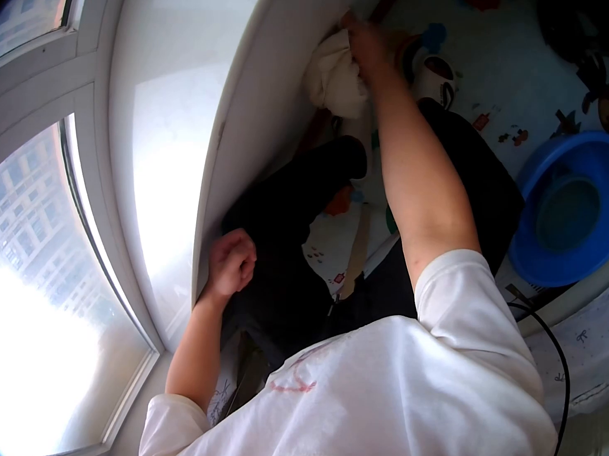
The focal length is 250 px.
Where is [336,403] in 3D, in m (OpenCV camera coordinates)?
(0.024, 0.142, 0.167)

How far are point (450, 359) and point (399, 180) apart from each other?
189 mm

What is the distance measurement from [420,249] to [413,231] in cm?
2.4

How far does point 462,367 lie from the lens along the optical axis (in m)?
0.13

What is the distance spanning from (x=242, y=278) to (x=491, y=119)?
2.440ft

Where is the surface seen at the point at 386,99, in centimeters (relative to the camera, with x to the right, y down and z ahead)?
(9.8, -16.0, 27.0)

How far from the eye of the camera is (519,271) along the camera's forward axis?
22.31 inches

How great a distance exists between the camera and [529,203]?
501mm

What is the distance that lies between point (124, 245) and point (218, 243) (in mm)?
152

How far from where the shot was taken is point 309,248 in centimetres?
107.1

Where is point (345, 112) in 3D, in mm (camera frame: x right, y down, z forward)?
(57, -169, 337)

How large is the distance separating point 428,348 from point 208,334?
0.986 feet

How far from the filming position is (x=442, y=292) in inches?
7.28

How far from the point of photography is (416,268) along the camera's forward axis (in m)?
0.22

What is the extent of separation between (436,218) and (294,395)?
0.23 m

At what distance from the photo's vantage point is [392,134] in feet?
0.87

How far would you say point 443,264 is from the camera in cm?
19.3

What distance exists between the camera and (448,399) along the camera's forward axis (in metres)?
0.13
